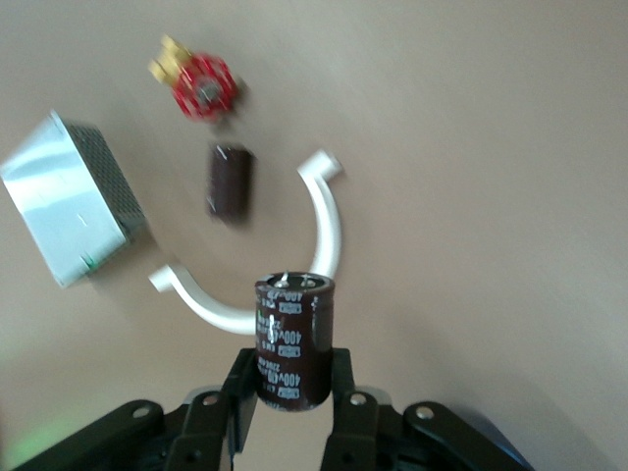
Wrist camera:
If y grows downward from the top of the photo, does the red valve have a smaller y than the dark brown capacitor?
yes
Dragging both straight at the camera, does the red valve reach it after the dark brown capacitor?
yes
For the shortest reach from an image edge to the red valve, should the arm enter from the right or left edge?
left
If they were matching objects, which would take up fewer pixels in this wrist-camera shot, the dark brown capacitor or the red valve?
the red valve
